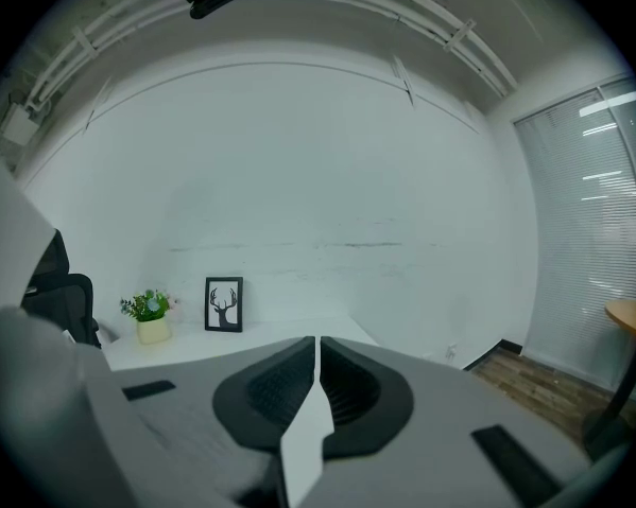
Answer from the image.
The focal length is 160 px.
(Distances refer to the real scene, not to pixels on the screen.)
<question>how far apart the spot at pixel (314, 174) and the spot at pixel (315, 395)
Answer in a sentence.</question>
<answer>The straight-line distance between the spot at pixel (314, 174) and the spot at pixel (315, 395) is 73.4 centimetres.</answer>
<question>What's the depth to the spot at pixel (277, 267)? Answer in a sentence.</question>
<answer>The distance between the lens and the spot at pixel (277, 267) is 61.6 centimetres.</answer>
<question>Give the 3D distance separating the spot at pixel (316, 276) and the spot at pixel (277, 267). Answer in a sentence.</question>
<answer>As the crow flies, the spot at pixel (316, 276) to the spot at pixel (277, 267) is 16.0 centimetres.</answer>
